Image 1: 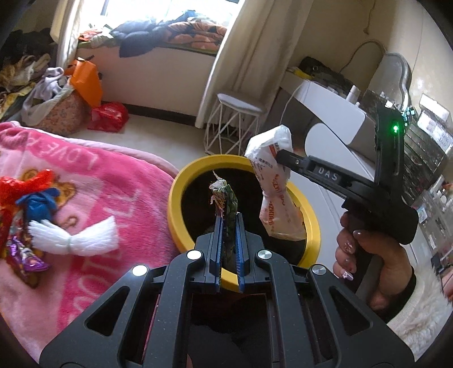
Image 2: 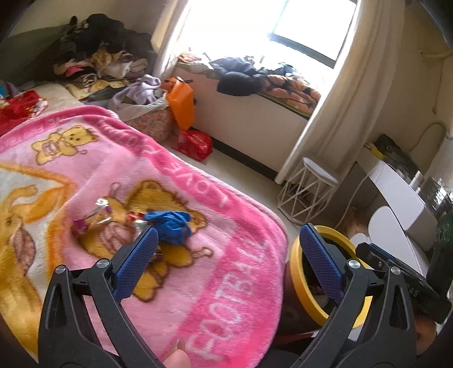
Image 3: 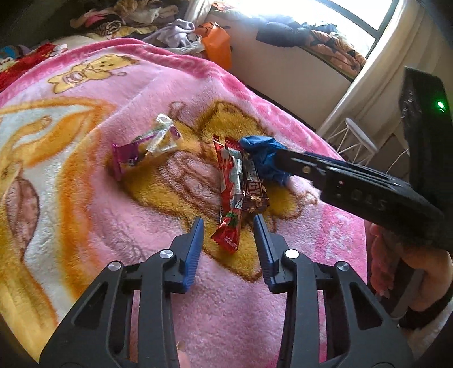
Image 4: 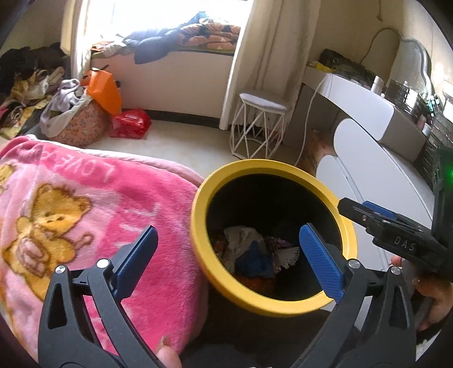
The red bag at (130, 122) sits 46 in from the camera.
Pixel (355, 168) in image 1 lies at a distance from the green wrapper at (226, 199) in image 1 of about 21 in.
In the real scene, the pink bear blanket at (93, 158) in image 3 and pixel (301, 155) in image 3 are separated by 7 in, point to point.
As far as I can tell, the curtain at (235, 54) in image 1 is 37 in from the camera.
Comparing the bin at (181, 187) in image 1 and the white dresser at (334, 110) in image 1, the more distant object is the white dresser.
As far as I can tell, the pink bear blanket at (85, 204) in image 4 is 8 in from the camera.
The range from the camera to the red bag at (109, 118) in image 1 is 42 in.
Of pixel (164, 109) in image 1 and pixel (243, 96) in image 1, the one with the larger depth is pixel (164, 109) in image 1.
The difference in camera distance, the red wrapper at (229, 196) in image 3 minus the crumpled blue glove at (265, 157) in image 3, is -1 in.
